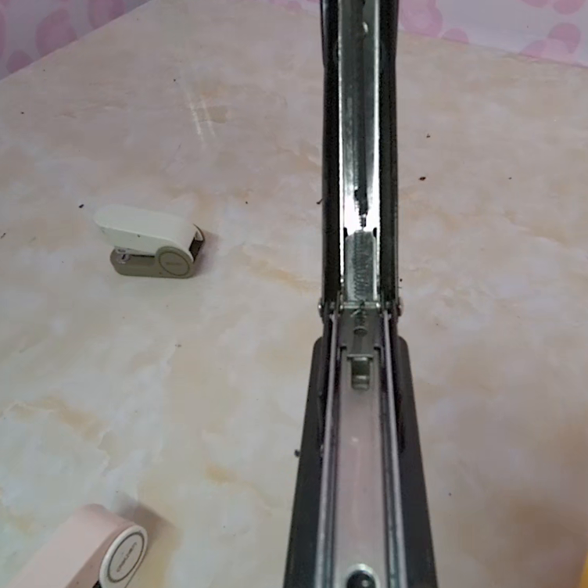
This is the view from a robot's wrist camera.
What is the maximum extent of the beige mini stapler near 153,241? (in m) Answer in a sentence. The real-world length of the beige mini stapler near 153,241 comes to approximately 0.060 m.
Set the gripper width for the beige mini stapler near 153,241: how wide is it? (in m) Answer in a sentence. The physical width of the beige mini stapler near 153,241 comes out to 0.042 m.
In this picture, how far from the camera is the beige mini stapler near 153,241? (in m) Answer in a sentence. The distance between the lens and the beige mini stapler near 153,241 is 0.339 m.
